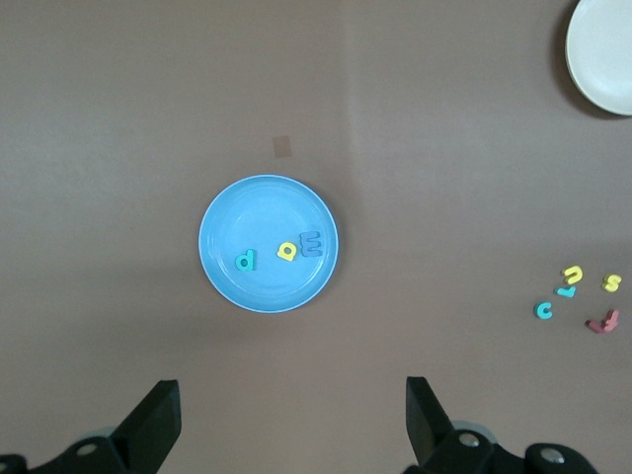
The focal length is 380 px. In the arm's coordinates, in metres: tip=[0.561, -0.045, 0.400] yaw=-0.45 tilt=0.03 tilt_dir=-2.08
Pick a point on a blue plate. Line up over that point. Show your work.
Blue plate: pixel (269, 234)
Where the gripper would land: (312, 252)
Gap right in the image ≈ -0.064 m
Gap up in the image ≈ 0.027 m
Image right, in the arm's axes = (cos(yaw), sin(yaw)) = (cos(-0.45), sin(-0.45)) = (0.900, -0.435)
Image up, in the arm's axes = (-sin(yaw), cos(yaw)) = (0.435, 0.900)
Move = gap right · image right + gap up · image up = -0.064 · (0.900, -0.435) + 0.027 · (0.435, 0.900) = (-0.046, 0.052) m
Target = tip + move = (0.561, -0.045) + (-0.046, 0.052) = (0.515, 0.007) m
Distance to move = √((-0.046)² + 0.052²) = 0.069 m
Lined up before moving (within 0.02 m)? 0.069 ≥ 0.02, so no
